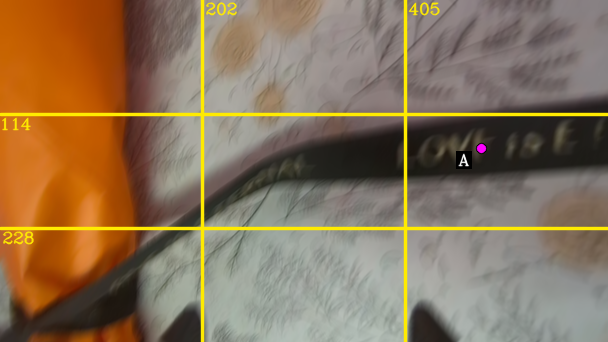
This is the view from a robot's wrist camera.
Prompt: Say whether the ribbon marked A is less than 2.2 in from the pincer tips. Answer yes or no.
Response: no

